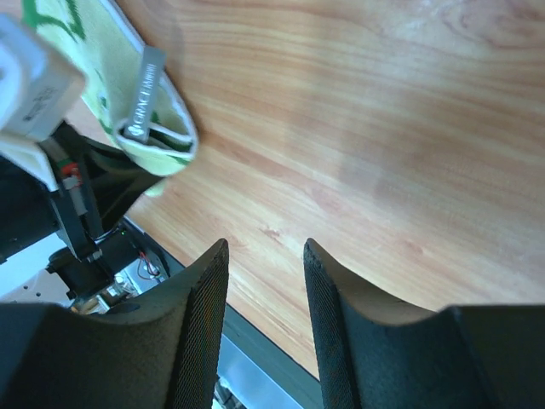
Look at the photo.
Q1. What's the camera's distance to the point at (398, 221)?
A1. I'd say 15.3 centimetres.

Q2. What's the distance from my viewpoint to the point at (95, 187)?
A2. I'd say 23.4 centimetres.

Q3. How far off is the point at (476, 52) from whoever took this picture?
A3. 9.5 centimetres or so.

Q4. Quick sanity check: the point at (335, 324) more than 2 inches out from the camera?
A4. yes

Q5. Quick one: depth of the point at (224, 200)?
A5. The depth is 26.8 centimetres.

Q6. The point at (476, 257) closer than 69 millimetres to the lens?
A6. no

